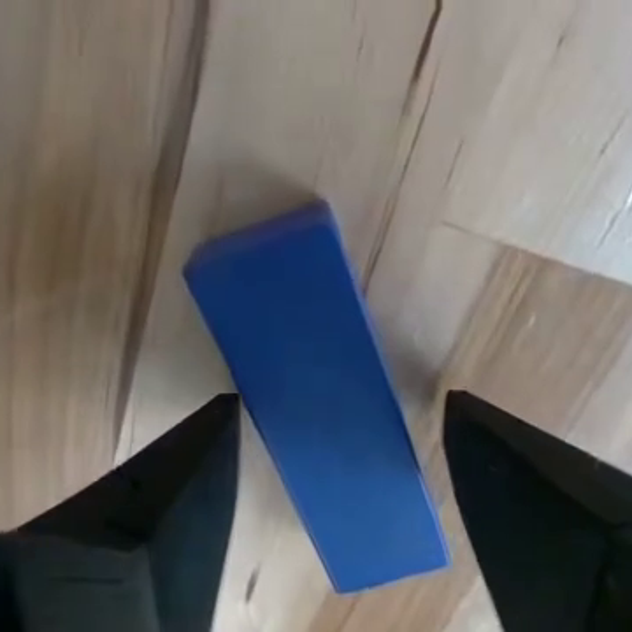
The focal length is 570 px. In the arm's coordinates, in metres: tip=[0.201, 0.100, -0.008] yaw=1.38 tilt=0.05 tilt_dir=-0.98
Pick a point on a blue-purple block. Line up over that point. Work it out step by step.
Blue-purple block: pixel (320, 395)
Going straight down, the gripper lands at: (351, 414)
Error right in the image ~ -0.007 m
Error up in the image ~ 0.008 m
Image right, in the arm's axes = (cos(yaw), sin(yaw)) = (cos(1.38), sin(1.38)) = (0.190, 0.982)
Image up, in the arm's axes = (-sin(yaw), cos(yaw)) = (-0.982, 0.190)
Move = error right * image right + error up * image up = -0.007 * (0.190, 0.982) + 0.008 * (-0.982, 0.190) = (-0.009, -0.005) m
Goal = tip + move = (0.201, 0.100) + (-0.009, -0.005) = (0.192, 0.095) m
Length of the move = sqrt((-0.009)**2 + (-0.005)**2) = 0.010 m
Lined up already (within 0.02 m)? 0.010 < 0.02, so yes
